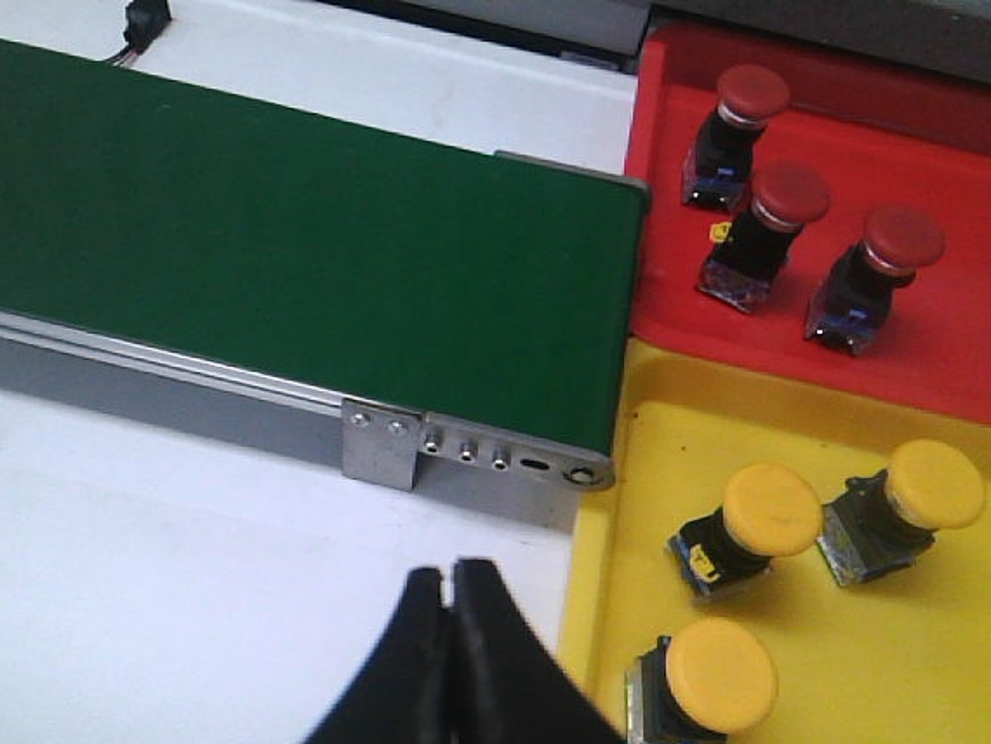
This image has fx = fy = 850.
(1) If a grayscale depth render shows close things white and distant things black, which would be blacker, the yellow button located at 722,678 or the red button located at 750,87?
A: the red button B: the yellow button
Solution: A
(2) Dragging both straight at the camera, does the red button located at 750,87 reach it after the yellow button located at 722,678?
A: no B: yes
Solution: B
(3) Does a rightward nudge carry the yellow tray located at 885,730 away from the centre or toward the centre of the image?
A: toward the centre B: away from the centre
Solution: B
(4) Moving the red button located at 750,87 away from the photo's centre by pulling: which side is the puller on, right or left?
A: right B: left
Solution: A
(5) Relative to the yellow tray located at 885,730, is the camera's pointing error a rightward one?
A: no B: yes
Solution: A
(6) Is the right half of the image free of the red button located at 750,87?
A: yes B: no
Solution: B
